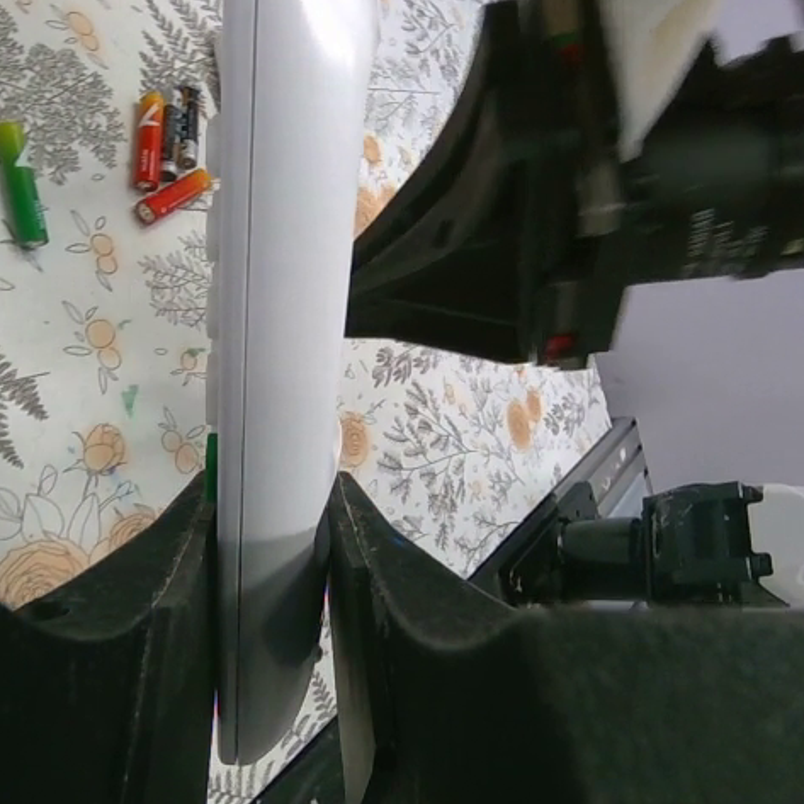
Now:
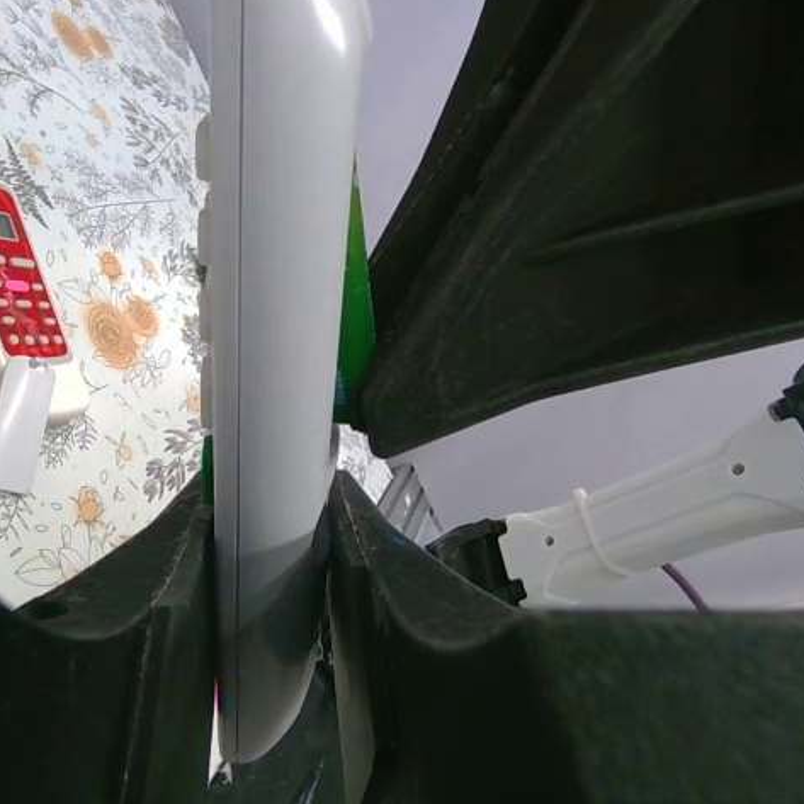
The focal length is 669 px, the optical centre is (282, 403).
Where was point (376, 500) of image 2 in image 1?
[589, 445]
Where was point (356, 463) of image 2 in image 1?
[575, 402]
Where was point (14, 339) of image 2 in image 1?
hidden
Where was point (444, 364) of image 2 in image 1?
moved
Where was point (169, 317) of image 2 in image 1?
hidden
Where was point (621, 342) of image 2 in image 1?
moved
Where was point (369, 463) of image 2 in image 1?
[590, 405]
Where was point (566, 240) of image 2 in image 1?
moved
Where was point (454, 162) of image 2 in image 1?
moved
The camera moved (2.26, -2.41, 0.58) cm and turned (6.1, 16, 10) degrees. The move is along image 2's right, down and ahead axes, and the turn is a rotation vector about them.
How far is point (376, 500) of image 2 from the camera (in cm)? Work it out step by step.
Match in image 1: (589, 445)
Lens distortion: small
With the camera's turn undone = (589, 445) rotated by (-6.1, -16, -10) degrees = (394, 476)
Parallax in y = 476 − 500 = -24 px
Pixels from centre = 476 − 403 = 73 px
Depth = (focal length × move down − pixels from centre × move ahead) ÷ parallax = (669 × (-2.41) − 73 × 0.58) ÷ (-24) = (-1612.29 − 42.34) ÷ (-24) = -1654.63 ÷ (-24) = 68.9 cm
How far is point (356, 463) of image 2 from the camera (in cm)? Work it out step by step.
Match in image 1: (575, 402)
Lens distortion: small
With the camera's turn undone = (575, 402) rotated by (-6.1, -16, -10) degrees = (375, 439)
Parallax in y = 439 − 463 = -24 px
Pixels from centre = 439 − 403 = 36 px
Depth = (focal length × move down − pixels from centre × move ahead) ÷ parallax = (669 × (-2.41) − 36 × 0.58) ÷ (-24) = (-1612.29 − 20.88) ÷ (-24) = -1633.17 ÷ (-24) = 68.0 cm
